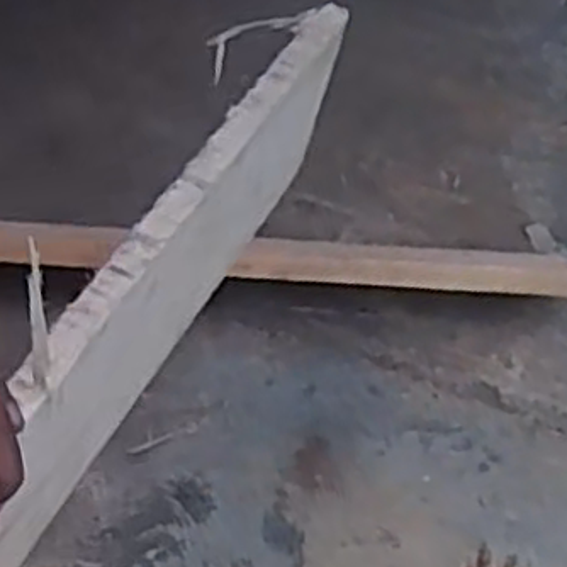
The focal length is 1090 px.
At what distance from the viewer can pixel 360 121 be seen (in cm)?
106.1

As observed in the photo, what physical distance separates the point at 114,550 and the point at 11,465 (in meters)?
0.335

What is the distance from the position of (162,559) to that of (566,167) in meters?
0.551

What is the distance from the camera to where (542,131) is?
108.3 cm

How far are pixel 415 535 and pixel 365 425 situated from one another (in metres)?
0.098

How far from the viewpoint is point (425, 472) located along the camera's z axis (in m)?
0.832

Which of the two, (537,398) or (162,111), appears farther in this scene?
(162,111)

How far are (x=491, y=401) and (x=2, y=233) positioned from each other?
410mm

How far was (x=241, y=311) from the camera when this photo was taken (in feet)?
2.991

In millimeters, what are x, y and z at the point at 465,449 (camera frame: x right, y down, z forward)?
(139, 128, 851)

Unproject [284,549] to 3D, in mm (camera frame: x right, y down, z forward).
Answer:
(0, 189, 772)

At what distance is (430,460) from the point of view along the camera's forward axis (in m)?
0.839

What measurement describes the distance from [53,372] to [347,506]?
0.378 meters

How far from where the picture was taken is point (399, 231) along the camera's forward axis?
3.252 feet

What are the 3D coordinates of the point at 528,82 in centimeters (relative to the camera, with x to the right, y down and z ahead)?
(24.4, -20.1, 112.9)

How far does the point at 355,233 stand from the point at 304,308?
0.344 ft

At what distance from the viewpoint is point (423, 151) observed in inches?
41.24

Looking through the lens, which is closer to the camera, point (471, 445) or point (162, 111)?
point (471, 445)

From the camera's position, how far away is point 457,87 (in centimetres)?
111.1

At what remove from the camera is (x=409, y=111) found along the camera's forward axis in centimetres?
108.3
